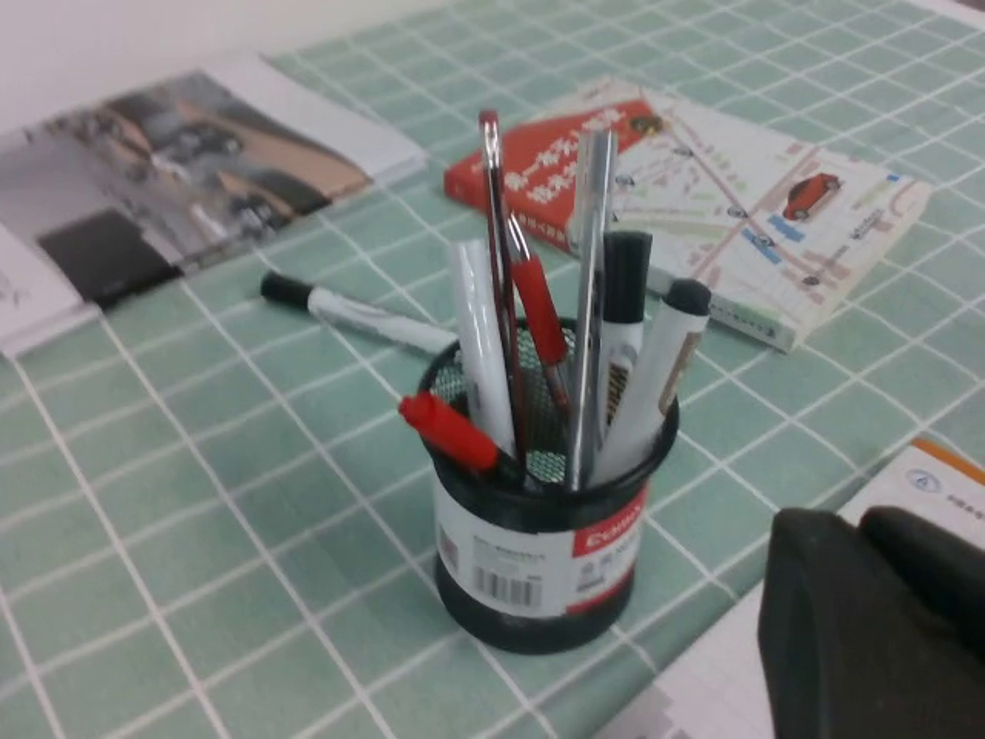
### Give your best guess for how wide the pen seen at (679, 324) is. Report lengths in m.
About 0.014 metres.

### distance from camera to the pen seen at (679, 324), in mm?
Roughly 258 millimetres.

